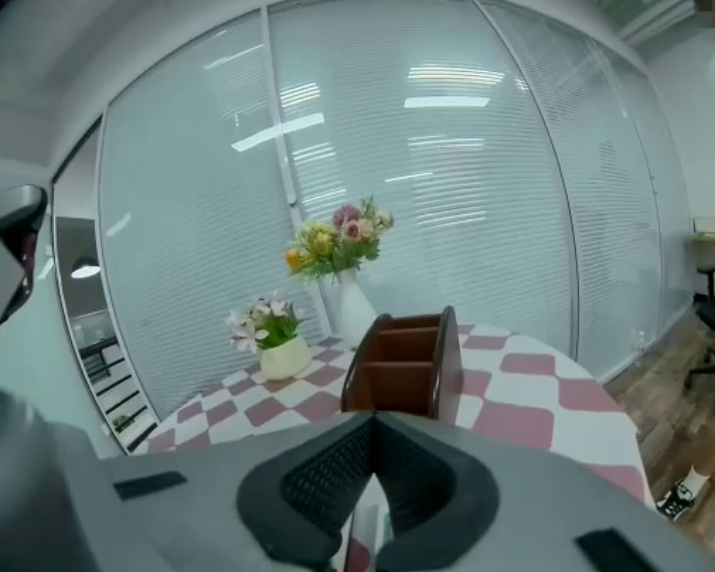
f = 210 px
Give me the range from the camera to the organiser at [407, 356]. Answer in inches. 9.8 inches.
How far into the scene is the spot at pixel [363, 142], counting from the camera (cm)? Close to 65.5 centimeters.
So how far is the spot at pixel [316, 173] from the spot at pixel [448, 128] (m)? Roughly 0.488 meters in a straight line.
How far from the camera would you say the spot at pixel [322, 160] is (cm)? 66.6 centimeters.
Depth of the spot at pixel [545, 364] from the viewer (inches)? It's roughly 9.1 inches from the lens.
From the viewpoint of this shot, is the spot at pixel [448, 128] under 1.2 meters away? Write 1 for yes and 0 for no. 1
